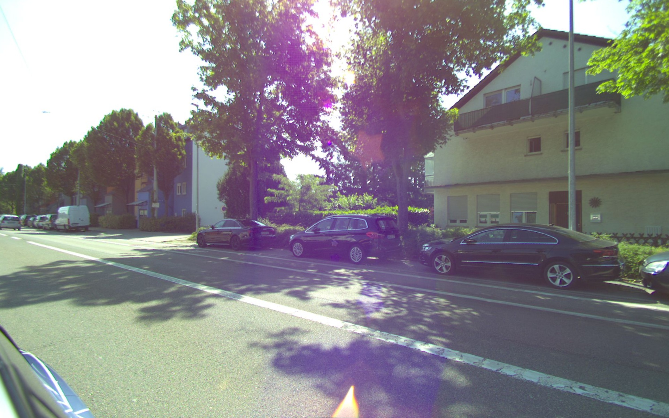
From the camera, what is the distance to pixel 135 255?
13007 millimetres

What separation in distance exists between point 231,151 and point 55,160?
158 feet

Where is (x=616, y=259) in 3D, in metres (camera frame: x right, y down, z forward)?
(5.90, 1.04, 7.14)

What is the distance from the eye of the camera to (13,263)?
10628 millimetres

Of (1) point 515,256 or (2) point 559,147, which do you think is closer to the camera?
(1) point 515,256

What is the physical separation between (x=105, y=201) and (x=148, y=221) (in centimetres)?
1761

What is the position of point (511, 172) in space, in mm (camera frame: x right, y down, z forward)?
(9369, -1755, 17890)

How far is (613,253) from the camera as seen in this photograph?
7237 millimetres

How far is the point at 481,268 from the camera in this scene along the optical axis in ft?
28.8

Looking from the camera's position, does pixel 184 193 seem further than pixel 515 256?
Yes

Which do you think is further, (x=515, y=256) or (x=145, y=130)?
(x=145, y=130)

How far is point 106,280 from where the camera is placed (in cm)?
770

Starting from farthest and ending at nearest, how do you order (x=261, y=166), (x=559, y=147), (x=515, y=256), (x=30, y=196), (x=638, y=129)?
(x=30, y=196) > (x=261, y=166) > (x=559, y=147) > (x=638, y=129) > (x=515, y=256)

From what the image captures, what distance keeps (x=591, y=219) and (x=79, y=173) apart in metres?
62.8

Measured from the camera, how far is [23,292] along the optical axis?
664cm

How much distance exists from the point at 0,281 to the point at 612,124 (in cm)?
2119

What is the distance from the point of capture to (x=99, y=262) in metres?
10.7

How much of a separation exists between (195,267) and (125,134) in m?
35.5

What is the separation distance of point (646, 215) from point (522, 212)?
4.75m

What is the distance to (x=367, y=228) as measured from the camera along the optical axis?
11.3m

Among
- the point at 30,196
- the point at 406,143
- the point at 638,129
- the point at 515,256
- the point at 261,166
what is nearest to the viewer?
the point at 515,256

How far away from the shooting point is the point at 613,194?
14.8 meters

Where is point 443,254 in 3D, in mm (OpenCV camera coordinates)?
(3078, 1214, 9397)
